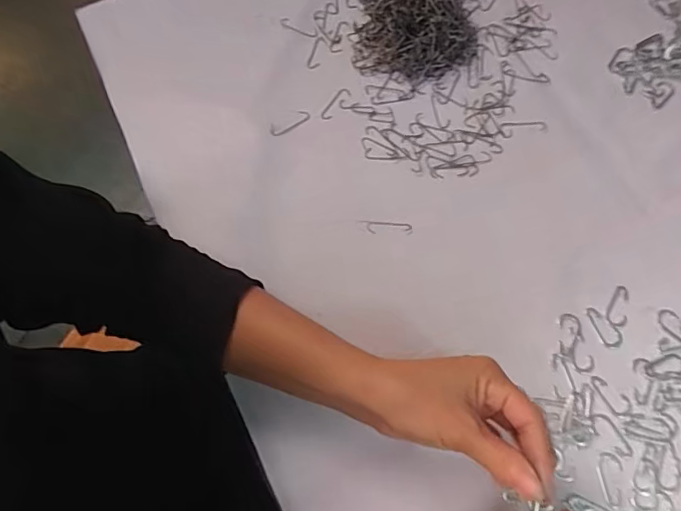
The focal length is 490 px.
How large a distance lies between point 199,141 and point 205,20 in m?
0.156

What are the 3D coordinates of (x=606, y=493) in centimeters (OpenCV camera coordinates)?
(19.8, 17.6, 35.8)

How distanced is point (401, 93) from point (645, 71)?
0.248 m

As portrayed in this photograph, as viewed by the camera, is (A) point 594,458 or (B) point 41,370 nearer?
(A) point 594,458

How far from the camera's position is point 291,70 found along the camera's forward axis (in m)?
0.499

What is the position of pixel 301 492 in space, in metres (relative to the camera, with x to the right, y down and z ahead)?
(-0.027, 0.173, 0.376)

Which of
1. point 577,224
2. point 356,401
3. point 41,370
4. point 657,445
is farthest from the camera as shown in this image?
point 41,370

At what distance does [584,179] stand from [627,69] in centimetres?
13.9

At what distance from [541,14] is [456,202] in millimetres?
241

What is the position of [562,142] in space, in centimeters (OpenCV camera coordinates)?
(21.0, -10.7, 44.3)

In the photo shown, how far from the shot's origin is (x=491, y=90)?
0.470 meters

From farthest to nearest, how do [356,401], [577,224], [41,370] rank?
[41,370], [577,224], [356,401]

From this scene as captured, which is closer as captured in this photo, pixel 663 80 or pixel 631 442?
pixel 631 442

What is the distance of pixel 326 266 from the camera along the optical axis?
44.3 centimetres

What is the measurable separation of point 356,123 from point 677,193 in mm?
306

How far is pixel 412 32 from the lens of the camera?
469 millimetres

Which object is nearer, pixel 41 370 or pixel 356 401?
pixel 356 401

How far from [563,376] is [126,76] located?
0.484m

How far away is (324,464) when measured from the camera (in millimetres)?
380

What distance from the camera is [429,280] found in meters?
0.429

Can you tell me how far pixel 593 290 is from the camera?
402mm

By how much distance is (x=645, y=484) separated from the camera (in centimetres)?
35.5

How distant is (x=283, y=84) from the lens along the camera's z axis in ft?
1.608
